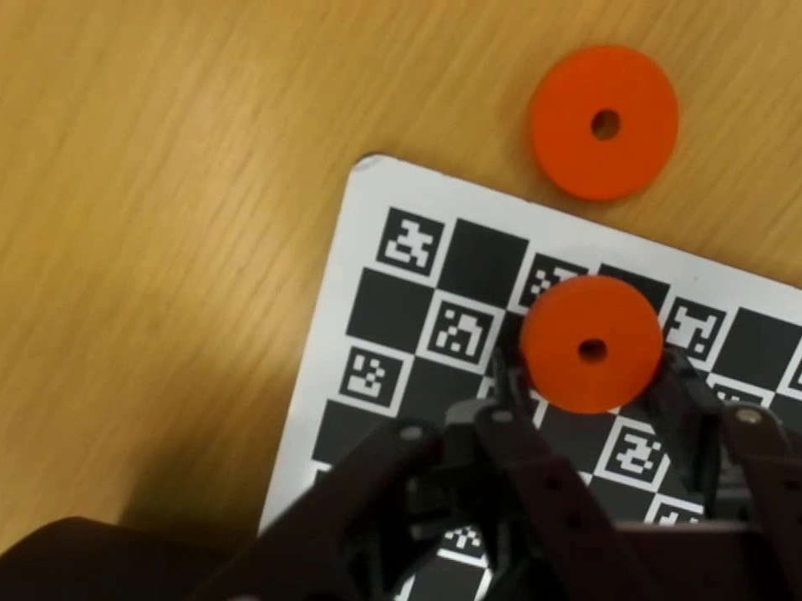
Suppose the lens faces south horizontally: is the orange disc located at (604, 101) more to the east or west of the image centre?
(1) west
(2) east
1

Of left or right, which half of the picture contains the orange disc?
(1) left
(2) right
2

